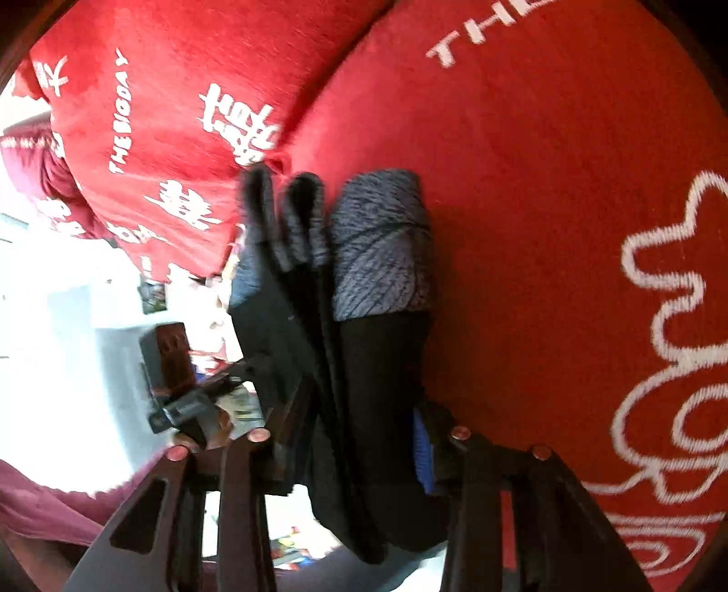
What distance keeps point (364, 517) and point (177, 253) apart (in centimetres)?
112.6

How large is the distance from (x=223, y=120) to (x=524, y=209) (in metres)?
0.40

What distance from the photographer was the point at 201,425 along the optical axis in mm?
249

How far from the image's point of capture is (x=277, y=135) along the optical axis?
0.997 feet

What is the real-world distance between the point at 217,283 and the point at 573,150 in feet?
3.92

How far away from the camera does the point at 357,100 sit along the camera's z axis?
176 mm

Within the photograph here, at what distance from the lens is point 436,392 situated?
13.0 centimetres

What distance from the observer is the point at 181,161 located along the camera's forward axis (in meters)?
0.38

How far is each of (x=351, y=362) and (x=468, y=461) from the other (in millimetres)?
48

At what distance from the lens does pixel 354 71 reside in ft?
0.58

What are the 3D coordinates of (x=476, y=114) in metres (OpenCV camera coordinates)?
(0.051, -0.084, 0.091)

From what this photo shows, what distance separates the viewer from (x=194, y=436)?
0.24m

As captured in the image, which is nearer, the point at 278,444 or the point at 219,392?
the point at 278,444

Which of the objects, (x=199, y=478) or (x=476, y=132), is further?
(x=476, y=132)

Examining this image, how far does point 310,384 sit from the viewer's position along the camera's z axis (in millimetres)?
100

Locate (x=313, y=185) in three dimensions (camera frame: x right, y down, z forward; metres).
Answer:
(-0.018, -0.049, 0.102)

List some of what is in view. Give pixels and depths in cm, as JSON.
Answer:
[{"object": "waistband", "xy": [378, 246], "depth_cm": 8.7}, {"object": "pants", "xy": [378, 364], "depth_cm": 8.8}]

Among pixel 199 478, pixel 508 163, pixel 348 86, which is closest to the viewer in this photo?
pixel 199 478
